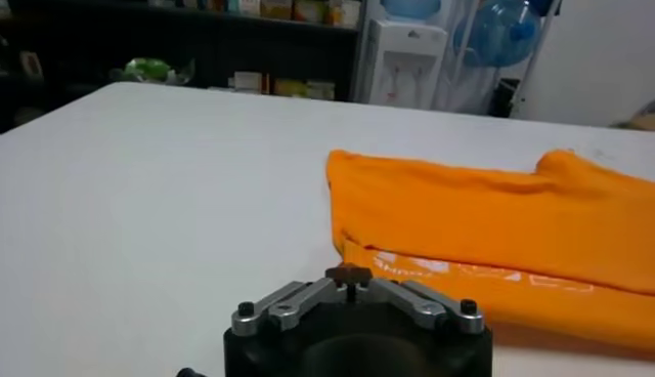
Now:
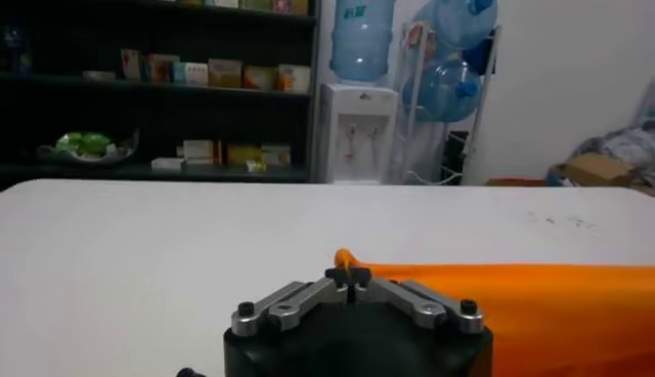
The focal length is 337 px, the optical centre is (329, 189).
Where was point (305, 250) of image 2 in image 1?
[337, 147]
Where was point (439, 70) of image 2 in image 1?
[495, 8]
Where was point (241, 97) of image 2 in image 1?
[290, 31]
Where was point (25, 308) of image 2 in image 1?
[134, 158]
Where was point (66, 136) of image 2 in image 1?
[133, 61]
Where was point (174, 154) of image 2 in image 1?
[226, 84]
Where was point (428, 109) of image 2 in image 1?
[478, 52]
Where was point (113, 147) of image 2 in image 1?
[173, 73]
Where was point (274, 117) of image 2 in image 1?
[321, 53]
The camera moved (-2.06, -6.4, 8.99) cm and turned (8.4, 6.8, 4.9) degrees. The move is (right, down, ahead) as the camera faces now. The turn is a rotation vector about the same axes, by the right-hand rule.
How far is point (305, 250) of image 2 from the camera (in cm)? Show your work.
In image 1: (337, 147)
Lens distortion: small
With the camera's turn undone = (337, 147) rotated by (-8.4, -6.8, -4.9) degrees = (295, 198)
Shift in y = 198 - 250 = -52 px
Pixels from centre = 198 - 189 = 9 px
Depth = (focal length * move down - pixels from centre * move ahead) / shift = (337 * (-6.4) - 9 * 8.99) / (-52) = (-2156.8 - 80.91) / (-52) = -2237.71 / (-52) = 43.0 cm
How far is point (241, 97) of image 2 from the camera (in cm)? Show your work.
In image 1: (290, 31)
Lens distortion: small
With the camera's turn undone = (290, 31) rotated by (-8.4, -6.8, -4.9) degrees = (241, 90)
Shift in y = 90 - 97 = -7 px, too small to triangulate
Depth: about 168.9 cm
